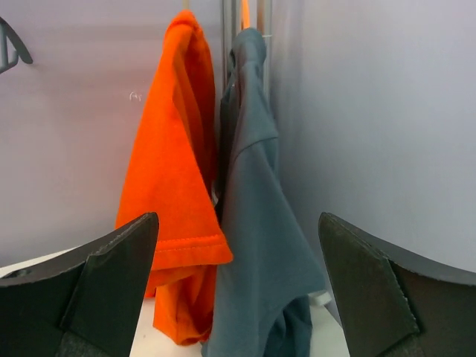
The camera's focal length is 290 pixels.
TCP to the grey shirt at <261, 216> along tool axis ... 42 millimeters
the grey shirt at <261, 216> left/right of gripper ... right
